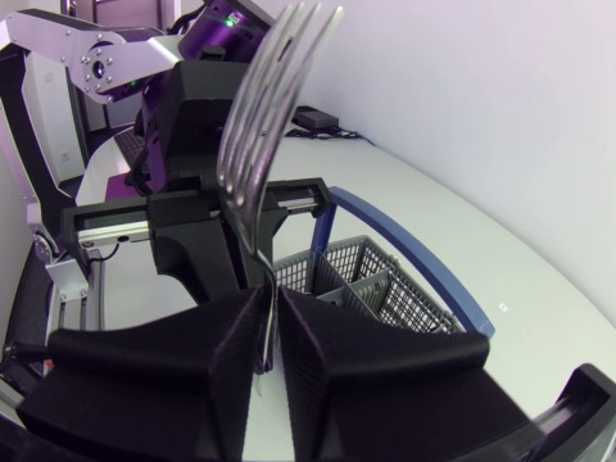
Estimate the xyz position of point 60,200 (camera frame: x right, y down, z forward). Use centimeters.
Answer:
(-33.8, -3.8, 29.5)

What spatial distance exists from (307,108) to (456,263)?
3.171 ft

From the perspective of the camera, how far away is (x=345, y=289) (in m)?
0.314

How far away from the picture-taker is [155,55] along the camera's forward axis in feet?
0.488

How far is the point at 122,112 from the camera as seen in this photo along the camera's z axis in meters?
3.284

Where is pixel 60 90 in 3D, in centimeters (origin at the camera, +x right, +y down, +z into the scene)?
(-215.1, -124.0, 165.5)

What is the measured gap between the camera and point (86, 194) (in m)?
0.640

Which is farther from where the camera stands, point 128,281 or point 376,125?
point 376,125

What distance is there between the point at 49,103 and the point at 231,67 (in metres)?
2.903

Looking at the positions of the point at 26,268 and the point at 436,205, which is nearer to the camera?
the point at 436,205

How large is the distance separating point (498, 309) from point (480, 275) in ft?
0.291

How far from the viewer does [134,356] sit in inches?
1.41

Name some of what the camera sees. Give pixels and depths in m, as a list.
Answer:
- basket (374, 277): 0.341 m

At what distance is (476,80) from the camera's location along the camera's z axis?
596 millimetres

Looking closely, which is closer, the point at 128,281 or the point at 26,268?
the point at 128,281

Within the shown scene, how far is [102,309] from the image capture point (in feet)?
1.185

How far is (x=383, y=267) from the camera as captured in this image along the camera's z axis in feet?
1.222
